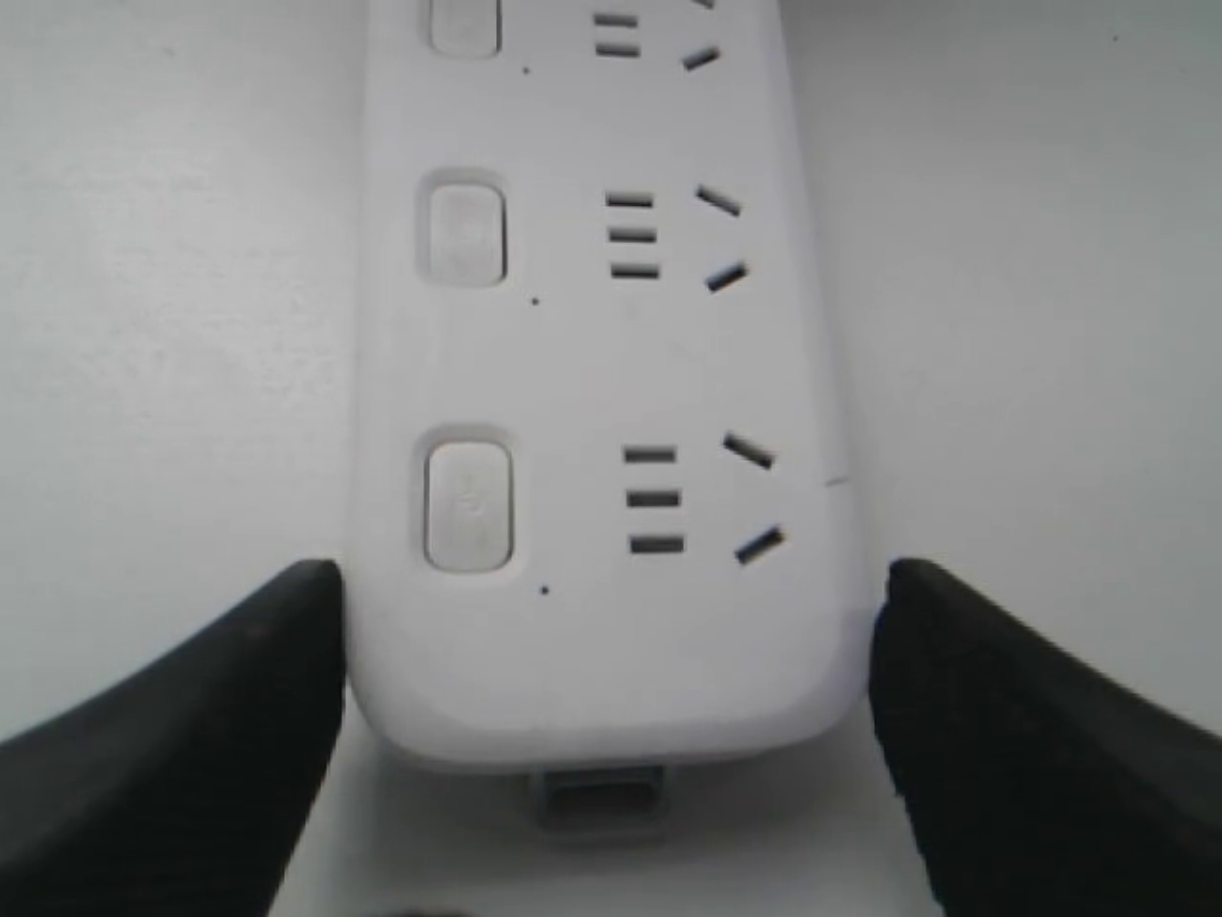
The estimated depth of the switch @ (468, 526) from the camera is 118 millimeters.
Tip to tip, the switch @ (468, 526) measures about 17 millimeters.
To grasp the switch @ (468, 526), the gripper must open about 10 millimeters.
The segment joining the power strip @ (604, 554) and the switch @ (468, 526) has a length of 17 millimeters.
